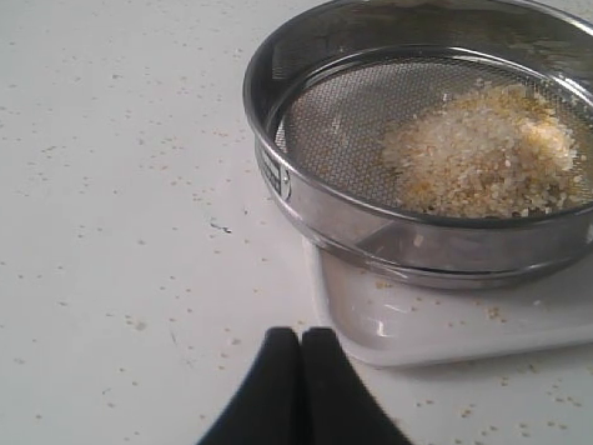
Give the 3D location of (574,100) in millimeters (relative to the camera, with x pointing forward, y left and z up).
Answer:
(358, -161, 70)

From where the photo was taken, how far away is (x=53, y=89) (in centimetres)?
43.1

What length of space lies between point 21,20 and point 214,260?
328 mm

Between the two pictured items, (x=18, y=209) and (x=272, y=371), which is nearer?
(x=272, y=371)

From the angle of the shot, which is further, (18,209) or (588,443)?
(18,209)

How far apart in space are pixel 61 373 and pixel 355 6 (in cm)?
26.1

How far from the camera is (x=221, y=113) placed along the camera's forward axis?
399 millimetres

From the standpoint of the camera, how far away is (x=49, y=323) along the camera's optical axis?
28.9cm

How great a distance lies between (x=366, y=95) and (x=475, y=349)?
0.580 feet

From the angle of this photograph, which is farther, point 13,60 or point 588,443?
point 13,60

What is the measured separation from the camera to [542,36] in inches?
14.42

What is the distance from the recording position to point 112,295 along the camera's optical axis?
298mm

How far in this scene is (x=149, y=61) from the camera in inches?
17.74

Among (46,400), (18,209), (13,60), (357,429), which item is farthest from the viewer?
(13,60)

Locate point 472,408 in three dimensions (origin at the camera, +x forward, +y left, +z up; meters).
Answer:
(0.253, -0.071, -0.075)

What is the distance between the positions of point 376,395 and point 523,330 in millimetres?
73

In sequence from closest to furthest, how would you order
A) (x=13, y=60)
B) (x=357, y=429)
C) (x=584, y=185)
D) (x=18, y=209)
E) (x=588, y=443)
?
1. (x=357, y=429)
2. (x=588, y=443)
3. (x=584, y=185)
4. (x=18, y=209)
5. (x=13, y=60)

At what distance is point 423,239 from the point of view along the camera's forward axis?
0.254m

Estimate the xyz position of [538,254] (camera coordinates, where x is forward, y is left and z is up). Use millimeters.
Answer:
(261, -102, -13)

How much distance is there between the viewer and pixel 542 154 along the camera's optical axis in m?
0.317

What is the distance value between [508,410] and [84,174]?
10.28 inches

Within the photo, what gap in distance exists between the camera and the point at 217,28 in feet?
1.570

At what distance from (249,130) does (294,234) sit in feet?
0.315
